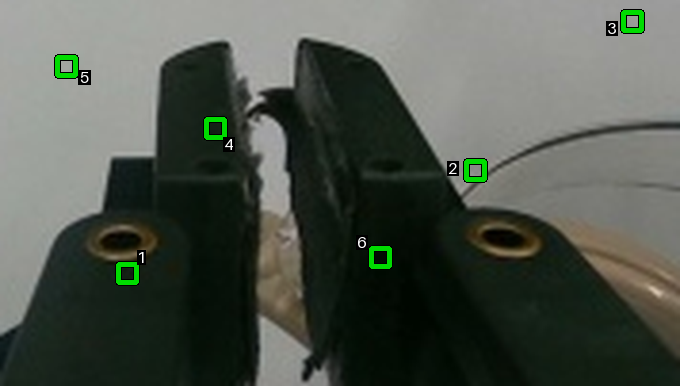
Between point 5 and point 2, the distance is 14.4 cm.
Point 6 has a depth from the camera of 8.2 cm.
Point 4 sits 8.9 cm from the camera.
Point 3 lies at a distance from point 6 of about 35.9 cm.
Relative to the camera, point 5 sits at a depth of 26.3 cm.
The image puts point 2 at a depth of 29.9 cm.
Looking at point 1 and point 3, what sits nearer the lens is point 1.
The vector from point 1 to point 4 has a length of 2.4 cm.
